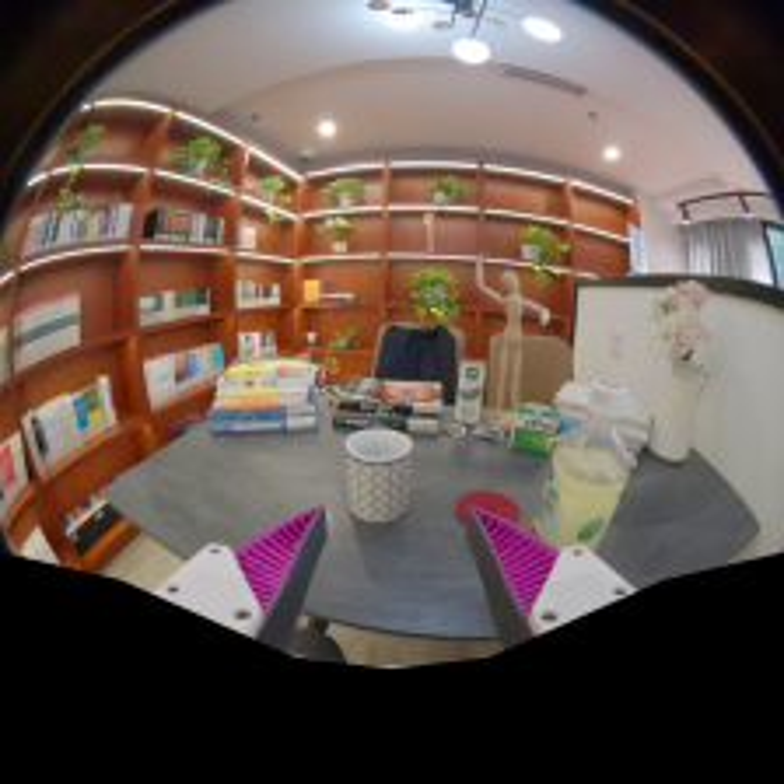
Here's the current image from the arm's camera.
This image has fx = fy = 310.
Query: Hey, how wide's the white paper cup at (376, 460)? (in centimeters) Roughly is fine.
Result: 7 centimeters.
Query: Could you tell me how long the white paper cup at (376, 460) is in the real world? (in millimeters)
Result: 119 millimeters.
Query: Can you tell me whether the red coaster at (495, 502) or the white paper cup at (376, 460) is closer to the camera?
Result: The white paper cup.
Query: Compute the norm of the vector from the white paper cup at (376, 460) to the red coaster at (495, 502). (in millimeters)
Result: 187 millimeters.
